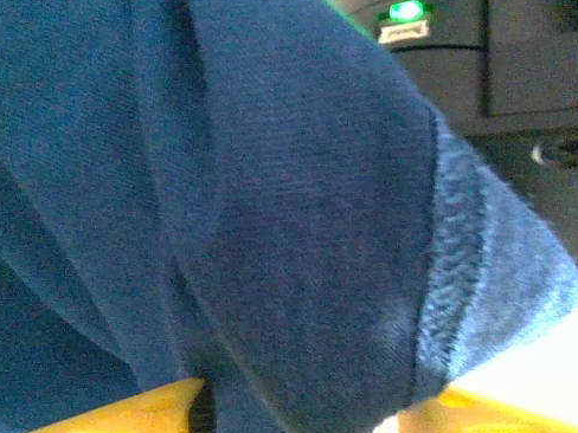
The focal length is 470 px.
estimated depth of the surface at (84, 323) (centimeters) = 12
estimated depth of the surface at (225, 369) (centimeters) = 9
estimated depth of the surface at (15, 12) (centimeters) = 8
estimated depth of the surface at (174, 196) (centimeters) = 7
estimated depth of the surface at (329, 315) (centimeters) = 7
